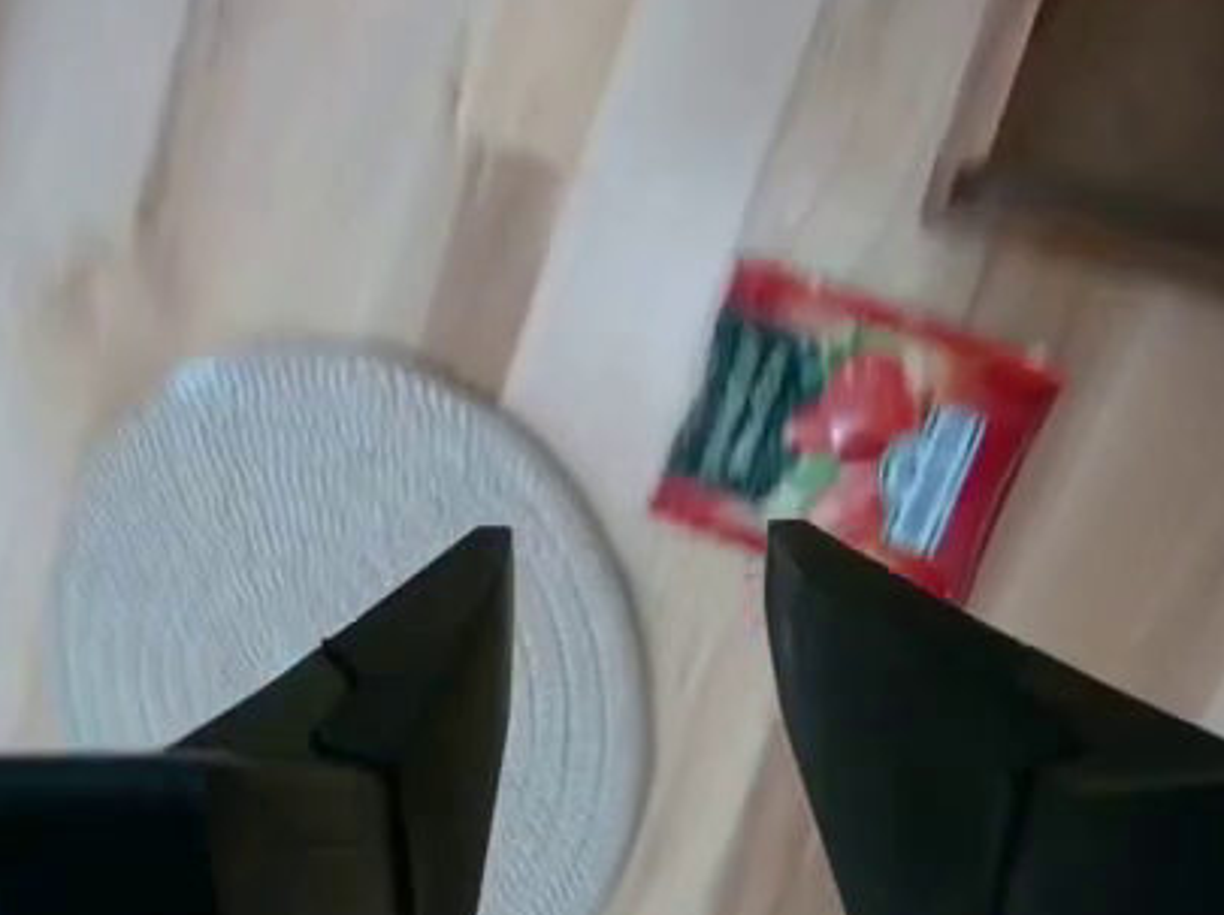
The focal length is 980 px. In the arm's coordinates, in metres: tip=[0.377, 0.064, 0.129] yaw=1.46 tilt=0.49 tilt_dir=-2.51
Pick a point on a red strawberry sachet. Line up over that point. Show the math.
Red strawberry sachet: pixel (868, 418)
Spot straight below the gripper: (788, 487)
Gap right in the picture ≈ 0.018 m
Gap up in the picture ≈ 0.017 m
Picture right, in the arm's axes = (cos(yaw), sin(yaw)) = (cos(1.46), sin(1.46)) = (0.111, 0.994)
Picture up, in the arm's axes = (-sin(yaw), cos(yaw)) = (-0.994, 0.111)
Move = gap right * picture right + gap up * picture up = 0.018 * (0.111, 0.994) + 0.017 * (-0.994, 0.111) = (-0.015, 0.020) m
New position = tip + move = (0.377, 0.064) + (-0.015, 0.020) = (0.362, 0.084) m
Length of the move = sqrt((-0.015)^2 + 0.020^2) = 0.025 m
Lined up before the move (within 0.02 m)? 0.025 >= 0.02, so no
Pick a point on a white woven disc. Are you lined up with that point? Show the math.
White woven disc: pixel (303, 466)
Spot straight below the gripper: (788, 487)
Gap right in the picture ≈ -0.131 m
Gap up in the picture ≈ 0.004 m
Picture right, in the arm's axes = (cos(yaw), sin(yaw)) = (cos(1.46), sin(1.46)) = (0.111, 0.994)
Picture up, in the arm's axes = (-sin(yaw), cos(yaw)) = (-0.994, 0.111)
Move = gap right * picture right + gap up * picture up = -0.131 * (0.111, 0.994) + 0.004 * (-0.994, 0.111) = (-0.019, -0.130) m
New position = tip + move = (0.377, 0.064) + (-0.019, -0.130) = (0.358, -0.066) m
Length of the move = sqrt((-0.019)^2 + (-0.130)^2) = 0.131 m
Lined up (within 0.02 m)? 0.131 >= 0.02, so no
